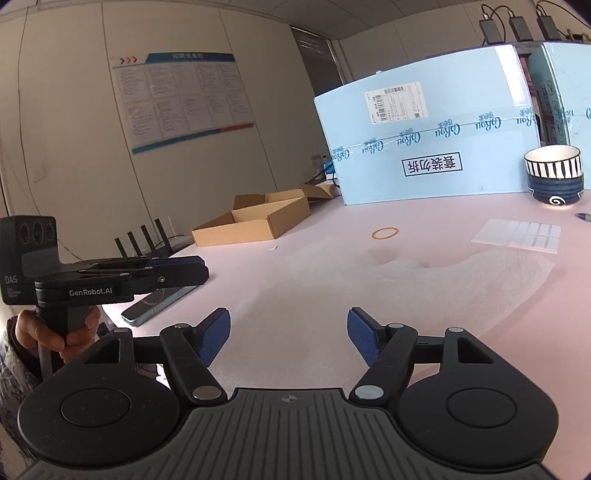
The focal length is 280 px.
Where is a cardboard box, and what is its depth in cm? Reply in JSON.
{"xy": [265, 220], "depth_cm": 56.0}
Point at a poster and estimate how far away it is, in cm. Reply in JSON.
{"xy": [175, 97], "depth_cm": 172.4}
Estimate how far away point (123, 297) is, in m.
0.169
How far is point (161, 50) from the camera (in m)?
1.574
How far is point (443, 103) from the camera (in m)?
0.414
